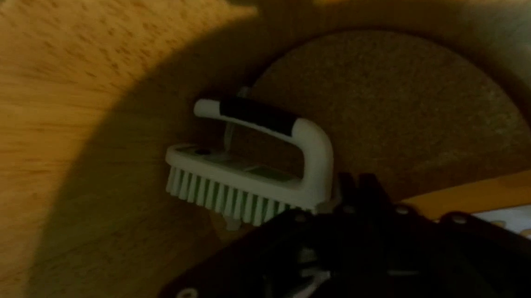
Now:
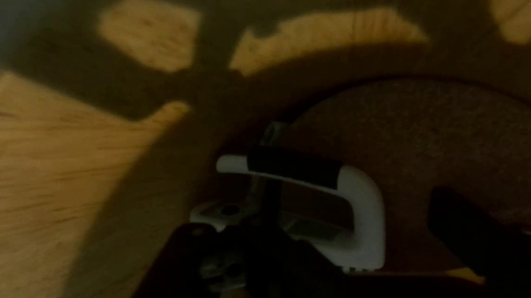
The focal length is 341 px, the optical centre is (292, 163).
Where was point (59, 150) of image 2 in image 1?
[34, 99]
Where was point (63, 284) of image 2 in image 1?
[39, 235]
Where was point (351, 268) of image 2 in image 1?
[296, 210]
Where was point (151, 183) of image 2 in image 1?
[115, 150]
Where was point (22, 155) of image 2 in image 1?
[4, 98]
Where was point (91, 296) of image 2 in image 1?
[66, 253]
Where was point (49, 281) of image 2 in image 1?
[27, 230]
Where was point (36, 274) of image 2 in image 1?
[15, 220]
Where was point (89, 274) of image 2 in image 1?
[63, 230]
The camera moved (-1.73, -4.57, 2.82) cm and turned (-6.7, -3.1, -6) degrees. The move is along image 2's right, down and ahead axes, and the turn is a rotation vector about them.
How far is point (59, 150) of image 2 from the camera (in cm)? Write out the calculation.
Match in image 1: (34, 99)
Lens distortion: small
Without the rotation = (34, 99) rotated by (6.7, 3.1, 6) degrees = (64, 34)
Disparity in y = 34 - 150 = -116 px
Pixels from centre = 34 - 163 = -129 px
Depth = (focal length × move down - pixels from centre × move ahead) / disparity = (341 × (-4.57) - (-129) × 2.82) / (-116) = (-1558.37 - (-363.78)) / (-116) = -1194.59 / (-116) = 10.3 cm
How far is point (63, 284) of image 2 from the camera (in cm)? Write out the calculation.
Match in image 1: (39, 235)
Lens distortion: small
Without the rotation = (39, 235) rotated by (6.7, 3.1, 6) degrees = (66, 168)
Disparity in y = 168 - 284 = -116 px
Pixels from centre = 168 - 163 = 5 px
Depth = (focal length × move down - pixels from centre × move ahead) / disparity = (341 × (-4.57) - 5 × 2.82) / (-116) = (-1558.37 - 14.1) / (-116) = -1572.47 / (-116) = 13.6 cm
